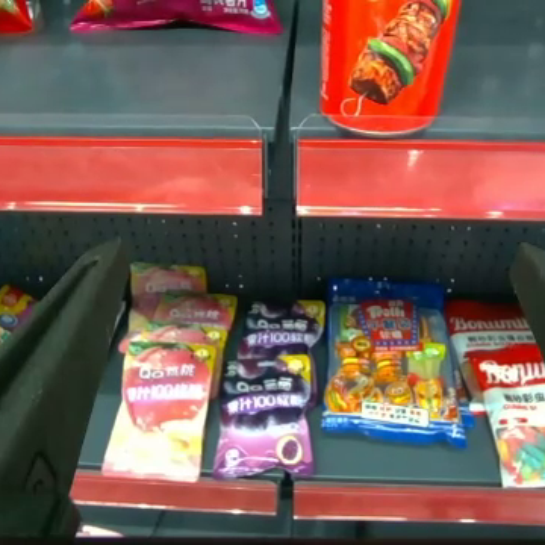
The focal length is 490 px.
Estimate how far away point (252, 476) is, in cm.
53.4
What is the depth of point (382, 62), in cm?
23.0
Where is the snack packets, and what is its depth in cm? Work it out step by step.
Position in the image: (392, 364)
Edges: (329, 358), (452, 366)
Size in pixels = sqrt((452 - 329)^2 + (366 - 358)^2) = 123 px
Actual size: about 15.1 cm
Distance from the camera = focal length * actual size / size in pixels = 490 * 15.1 / 123 = 60.2 cm
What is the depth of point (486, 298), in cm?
73.5
